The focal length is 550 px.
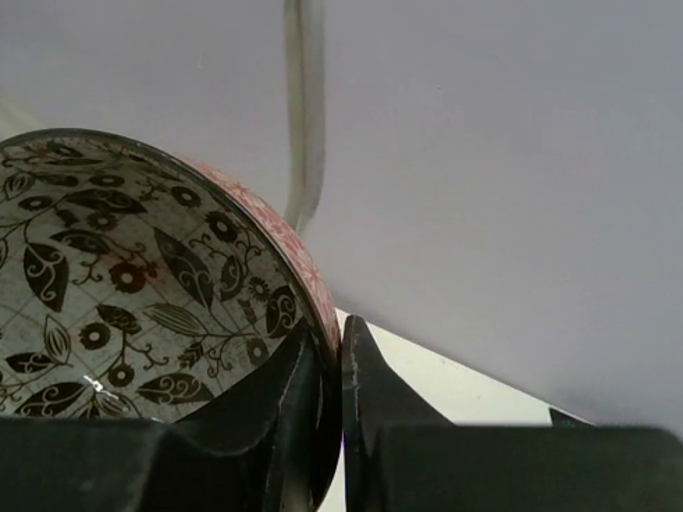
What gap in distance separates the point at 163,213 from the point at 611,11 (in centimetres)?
26.8

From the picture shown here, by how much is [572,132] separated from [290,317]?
0.26 m

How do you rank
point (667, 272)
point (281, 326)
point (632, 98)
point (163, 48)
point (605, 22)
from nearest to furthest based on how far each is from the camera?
point (281, 326) < point (605, 22) < point (632, 98) < point (163, 48) < point (667, 272)

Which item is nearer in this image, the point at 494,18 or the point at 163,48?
the point at 494,18

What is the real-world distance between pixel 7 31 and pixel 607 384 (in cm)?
51.8

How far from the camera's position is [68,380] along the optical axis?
6.62 inches

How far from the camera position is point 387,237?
0.40 meters

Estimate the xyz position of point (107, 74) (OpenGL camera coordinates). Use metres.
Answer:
(-0.152, 0.118, -0.358)

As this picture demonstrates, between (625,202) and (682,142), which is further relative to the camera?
(625,202)

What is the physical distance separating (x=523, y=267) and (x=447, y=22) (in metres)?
0.18

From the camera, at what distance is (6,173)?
0.14 meters

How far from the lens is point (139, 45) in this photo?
34.6 cm

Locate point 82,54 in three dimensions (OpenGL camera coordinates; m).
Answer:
(-0.165, 0.128, -0.352)

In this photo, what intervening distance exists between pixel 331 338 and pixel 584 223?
0.981 ft

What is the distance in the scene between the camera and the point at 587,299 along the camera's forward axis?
40.8cm

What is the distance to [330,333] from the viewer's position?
12.8 cm

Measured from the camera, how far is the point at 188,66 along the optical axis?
1.147ft

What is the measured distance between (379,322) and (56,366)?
30.1 cm

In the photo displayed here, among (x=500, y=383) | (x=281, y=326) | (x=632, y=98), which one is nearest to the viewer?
(x=281, y=326)

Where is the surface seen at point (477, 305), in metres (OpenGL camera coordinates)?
(0.107, -0.039, -0.423)

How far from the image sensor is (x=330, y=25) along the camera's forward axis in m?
0.32

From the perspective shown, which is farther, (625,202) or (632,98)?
(625,202)

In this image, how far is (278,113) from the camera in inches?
14.15
